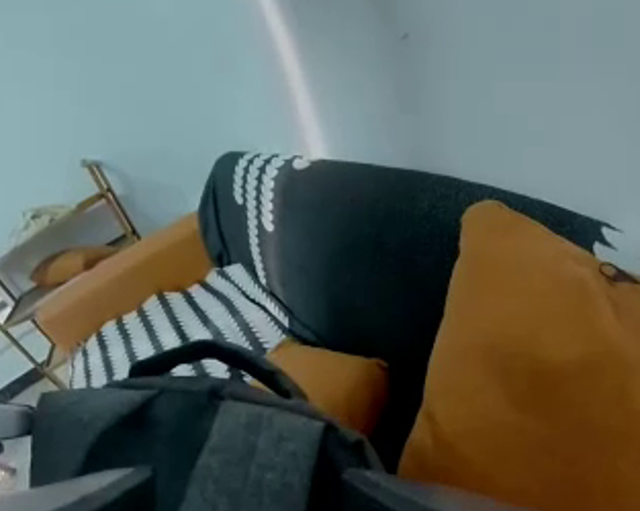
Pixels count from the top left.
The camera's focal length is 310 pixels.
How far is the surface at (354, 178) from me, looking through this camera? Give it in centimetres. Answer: 38.4 centimetres
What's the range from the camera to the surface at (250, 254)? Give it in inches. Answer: 25.8 inches
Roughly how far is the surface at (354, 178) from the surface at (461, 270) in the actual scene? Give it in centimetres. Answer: 22.6 centimetres
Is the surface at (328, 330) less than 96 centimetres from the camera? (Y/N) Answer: Y
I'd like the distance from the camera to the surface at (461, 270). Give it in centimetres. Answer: 18.5 centimetres
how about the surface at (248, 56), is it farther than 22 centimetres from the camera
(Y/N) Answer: Y
